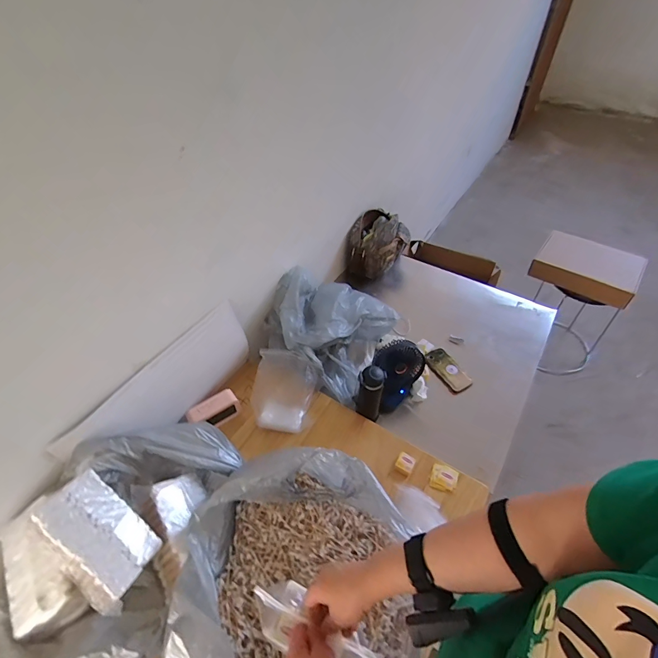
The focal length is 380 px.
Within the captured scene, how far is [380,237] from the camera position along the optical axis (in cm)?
157.9

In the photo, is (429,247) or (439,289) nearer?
(439,289)

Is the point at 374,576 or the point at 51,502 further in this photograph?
the point at 51,502

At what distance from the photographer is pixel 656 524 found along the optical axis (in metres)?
0.26

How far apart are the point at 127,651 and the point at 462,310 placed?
147.7cm

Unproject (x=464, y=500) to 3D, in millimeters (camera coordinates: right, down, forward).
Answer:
(336, 424, 937)

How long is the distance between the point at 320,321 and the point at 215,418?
42.2 centimetres

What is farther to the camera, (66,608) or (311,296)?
(311,296)

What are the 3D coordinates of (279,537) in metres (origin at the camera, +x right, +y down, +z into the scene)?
(-0.102, 0.432, 0.786)

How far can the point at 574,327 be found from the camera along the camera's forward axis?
6.946ft

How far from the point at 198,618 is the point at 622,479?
626mm

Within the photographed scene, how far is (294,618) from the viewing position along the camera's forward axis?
535 millimetres

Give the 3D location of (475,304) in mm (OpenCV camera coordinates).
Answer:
(628, -104, 1618)

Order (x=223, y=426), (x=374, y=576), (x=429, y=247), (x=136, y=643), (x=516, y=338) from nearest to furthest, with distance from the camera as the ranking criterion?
(x=374, y=576)
(x=136, y=643)
(x=223, y=426)
(x=516, y=338)
(x=429, y=247)

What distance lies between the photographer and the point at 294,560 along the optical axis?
0.78m

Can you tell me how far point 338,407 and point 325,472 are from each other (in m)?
0.31

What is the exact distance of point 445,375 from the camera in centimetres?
126.6

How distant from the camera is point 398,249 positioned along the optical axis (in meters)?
1.71

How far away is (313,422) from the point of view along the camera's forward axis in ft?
3.60

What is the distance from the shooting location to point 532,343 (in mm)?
1509

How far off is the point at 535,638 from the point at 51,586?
0.77 metres

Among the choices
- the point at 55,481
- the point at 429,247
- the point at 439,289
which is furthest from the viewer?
the point at 429,247

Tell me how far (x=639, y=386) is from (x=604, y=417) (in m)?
0.37
